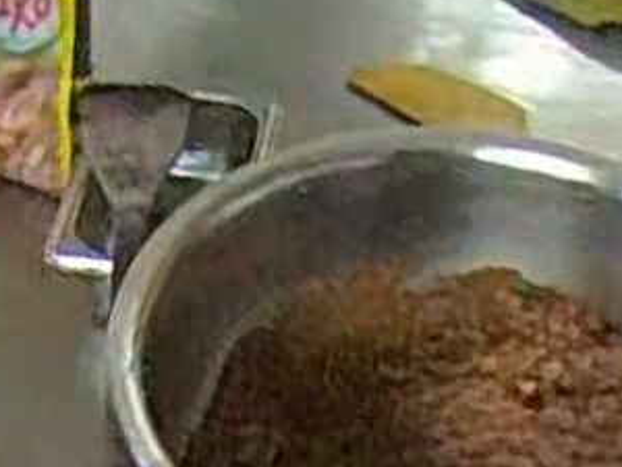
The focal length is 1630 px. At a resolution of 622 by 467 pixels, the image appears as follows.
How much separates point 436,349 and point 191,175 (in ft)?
0.82

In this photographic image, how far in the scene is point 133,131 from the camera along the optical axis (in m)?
1.05

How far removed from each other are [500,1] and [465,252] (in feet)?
1.56

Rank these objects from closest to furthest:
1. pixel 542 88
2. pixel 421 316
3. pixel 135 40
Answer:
pixel 421 316
pixel 542 88
pixel 135 40

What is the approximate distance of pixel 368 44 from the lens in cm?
137.6

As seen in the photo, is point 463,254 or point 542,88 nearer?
point 463,254

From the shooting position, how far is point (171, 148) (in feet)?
3.43

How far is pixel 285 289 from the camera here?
0.89 meters

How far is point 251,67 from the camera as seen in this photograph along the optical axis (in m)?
1.67

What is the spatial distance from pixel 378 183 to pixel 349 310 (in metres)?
0.07

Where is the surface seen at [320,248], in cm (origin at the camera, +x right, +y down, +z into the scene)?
(0.5, 0.8, 89.2)

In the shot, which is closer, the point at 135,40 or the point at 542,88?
the point at 542,88

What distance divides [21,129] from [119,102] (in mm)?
64

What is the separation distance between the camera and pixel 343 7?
1390 mm

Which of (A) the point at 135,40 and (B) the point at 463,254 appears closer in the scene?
(B) the point at 463,254

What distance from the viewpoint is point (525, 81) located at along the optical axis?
1.31 meters

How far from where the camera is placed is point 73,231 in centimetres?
93.0

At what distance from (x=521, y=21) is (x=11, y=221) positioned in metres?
0.45

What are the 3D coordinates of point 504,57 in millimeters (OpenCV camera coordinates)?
(157, -143, 1313)

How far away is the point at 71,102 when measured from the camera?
1046 millimetres

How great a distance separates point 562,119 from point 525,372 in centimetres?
48.2

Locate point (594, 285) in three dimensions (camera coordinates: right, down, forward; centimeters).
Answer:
(15.9, 2.9, 90.7)

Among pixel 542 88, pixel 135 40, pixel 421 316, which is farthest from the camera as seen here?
pixel 135 40
